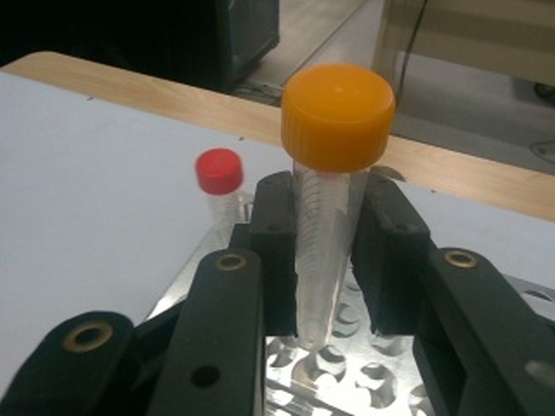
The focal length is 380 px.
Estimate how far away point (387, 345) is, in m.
0.174
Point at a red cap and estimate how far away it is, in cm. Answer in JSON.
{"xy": [219, 167], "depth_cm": 16.7}
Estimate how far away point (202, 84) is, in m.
1.568
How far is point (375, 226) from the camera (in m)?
0.081
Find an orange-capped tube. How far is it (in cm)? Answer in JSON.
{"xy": [339, 106], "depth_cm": 5.9}
